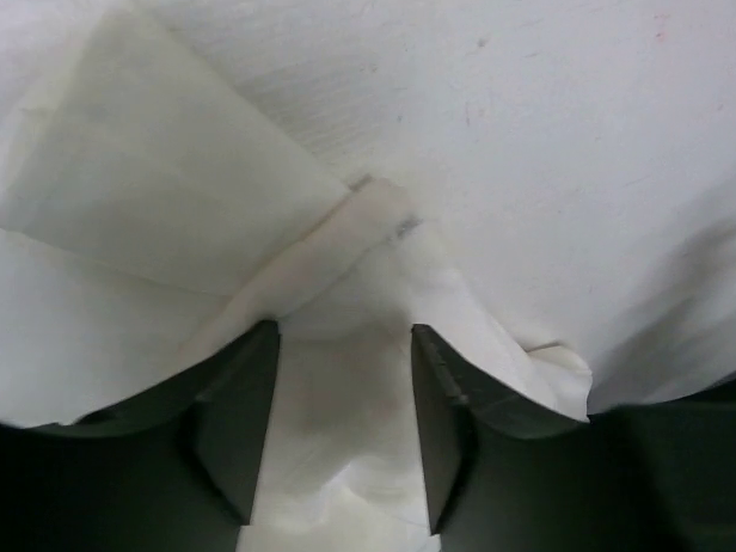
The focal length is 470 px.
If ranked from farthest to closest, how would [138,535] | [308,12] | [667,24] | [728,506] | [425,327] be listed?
[667,24], [425,327], [308,12], [138,535], [728,506]

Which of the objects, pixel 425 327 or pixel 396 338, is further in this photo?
pixel 396 338

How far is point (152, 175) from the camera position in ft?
0.40

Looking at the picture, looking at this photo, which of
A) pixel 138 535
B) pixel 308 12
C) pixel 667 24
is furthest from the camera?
pixel 667 24

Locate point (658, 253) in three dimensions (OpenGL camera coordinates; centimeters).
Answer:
(14.6, 1.1, -23.7)

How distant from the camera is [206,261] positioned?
14.0cm

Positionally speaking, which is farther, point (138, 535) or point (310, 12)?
point (310, 12)

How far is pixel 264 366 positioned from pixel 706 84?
20.0 cm

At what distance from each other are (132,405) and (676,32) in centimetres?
20.5

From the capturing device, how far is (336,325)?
0.550 ft

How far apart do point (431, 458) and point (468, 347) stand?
0.10 meters

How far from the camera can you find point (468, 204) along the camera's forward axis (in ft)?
0.56

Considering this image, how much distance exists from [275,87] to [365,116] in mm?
28

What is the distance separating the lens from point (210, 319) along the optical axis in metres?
0.15

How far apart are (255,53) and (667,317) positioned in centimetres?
27.0

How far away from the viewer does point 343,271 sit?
0.16 meters

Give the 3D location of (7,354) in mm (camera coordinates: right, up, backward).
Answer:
(-103, -22, -130)

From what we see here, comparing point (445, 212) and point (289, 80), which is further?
point (445, 212)

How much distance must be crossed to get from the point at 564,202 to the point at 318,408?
0.13 m

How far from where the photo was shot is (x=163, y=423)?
0.07 m

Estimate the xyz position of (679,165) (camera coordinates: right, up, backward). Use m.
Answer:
(0.136, 0.048, -0.206)

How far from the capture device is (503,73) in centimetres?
14.8

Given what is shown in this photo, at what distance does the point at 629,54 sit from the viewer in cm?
16.4
